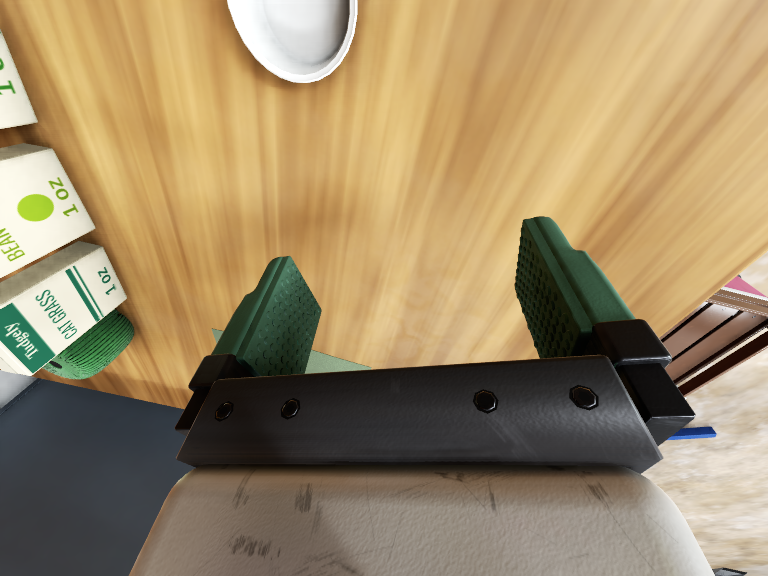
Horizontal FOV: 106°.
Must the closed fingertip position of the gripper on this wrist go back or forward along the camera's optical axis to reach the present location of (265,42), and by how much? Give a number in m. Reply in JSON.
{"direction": "forward", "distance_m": 0.041}

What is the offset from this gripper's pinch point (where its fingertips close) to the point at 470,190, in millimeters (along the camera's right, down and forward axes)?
(57, -68, 92)

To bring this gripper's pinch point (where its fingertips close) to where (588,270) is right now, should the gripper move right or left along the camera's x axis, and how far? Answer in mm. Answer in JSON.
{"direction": "right", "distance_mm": 49}

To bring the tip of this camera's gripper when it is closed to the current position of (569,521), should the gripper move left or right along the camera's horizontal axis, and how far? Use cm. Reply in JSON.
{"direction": "right", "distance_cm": 1.8}

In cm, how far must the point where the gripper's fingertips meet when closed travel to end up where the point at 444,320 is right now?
19.3

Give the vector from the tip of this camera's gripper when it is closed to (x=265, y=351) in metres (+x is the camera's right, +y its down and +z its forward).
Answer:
(-0.051, 0.029, -0.029)

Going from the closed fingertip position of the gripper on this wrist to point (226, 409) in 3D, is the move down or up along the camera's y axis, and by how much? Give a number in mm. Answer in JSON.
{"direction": "down", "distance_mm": 37}

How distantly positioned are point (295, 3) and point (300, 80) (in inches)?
1.63

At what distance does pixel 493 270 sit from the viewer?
26.5 cm

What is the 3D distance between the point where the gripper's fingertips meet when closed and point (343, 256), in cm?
15.3

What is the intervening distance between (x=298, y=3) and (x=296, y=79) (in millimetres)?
41

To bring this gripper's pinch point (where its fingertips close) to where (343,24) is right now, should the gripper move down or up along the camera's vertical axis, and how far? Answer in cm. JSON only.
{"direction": "up", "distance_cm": 14.7}

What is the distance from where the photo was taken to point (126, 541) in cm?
49.7

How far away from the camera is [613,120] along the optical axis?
0.608 feet

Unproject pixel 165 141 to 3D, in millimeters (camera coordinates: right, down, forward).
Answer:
(-171, -114, 227)

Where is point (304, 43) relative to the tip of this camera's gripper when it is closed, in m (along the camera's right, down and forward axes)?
(-0.058, -0.142, 0.046)

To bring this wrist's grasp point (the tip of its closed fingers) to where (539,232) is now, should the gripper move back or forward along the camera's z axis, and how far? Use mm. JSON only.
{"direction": "back", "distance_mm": 30}

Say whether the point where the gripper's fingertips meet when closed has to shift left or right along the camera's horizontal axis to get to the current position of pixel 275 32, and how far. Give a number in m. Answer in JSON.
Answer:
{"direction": "left", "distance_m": 0.075}

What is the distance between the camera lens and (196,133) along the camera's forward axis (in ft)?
0.722

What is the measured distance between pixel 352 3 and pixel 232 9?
0.214 ft
